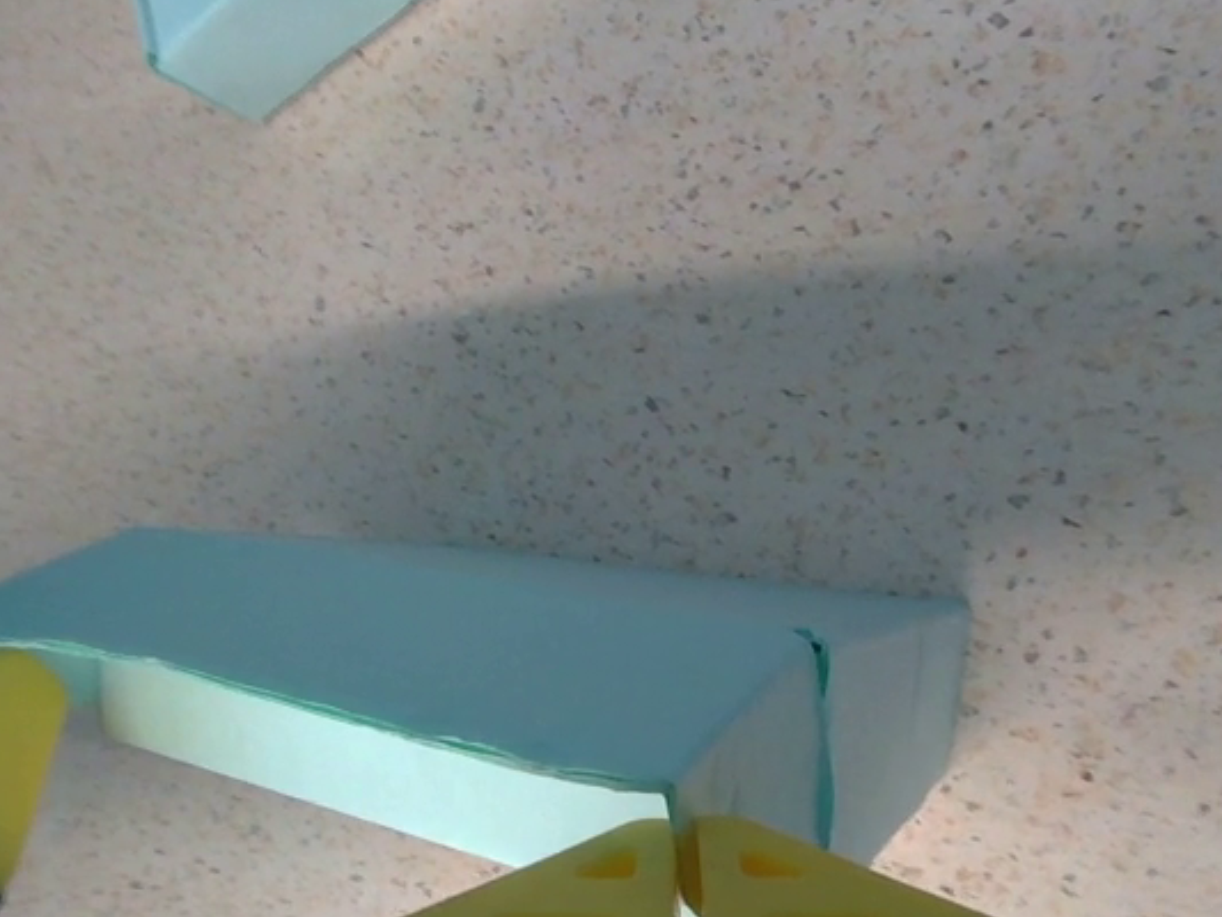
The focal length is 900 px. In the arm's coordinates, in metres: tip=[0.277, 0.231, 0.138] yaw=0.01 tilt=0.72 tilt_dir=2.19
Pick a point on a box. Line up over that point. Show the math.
Box: pixel (257, 28)
Going straight down, the gripper lands at: (911, 749)
Offset right in the picture ≈ -0.195 m
Offset up in the picture ≈ 0.217 m
Picture right, in the arm's axes = (cos(yaw), sin(yaw)) = (cos(0.01), sin(0.01)) = (1.000, 0.010)
Picture up, in the arm's axes = (-sin(yaw), cos(yaw)) = (-0.010, 1.000)
Move = offset right × picture right + offset up × picture up = -0.195 × (1.000, 0.010) + 0.217 × (-0.010, 1.000) = (-0.197, 0.215) m
Target = tip + move = (0.277, 0.231) + (-0.197, 0.215) = (0.080, 0.446) m
Distance to move = √((-0.197)² + 0.215²) = 0.292 m
Lined up already (within 0.02 m)? 0.292 ≥ 0.02, so no
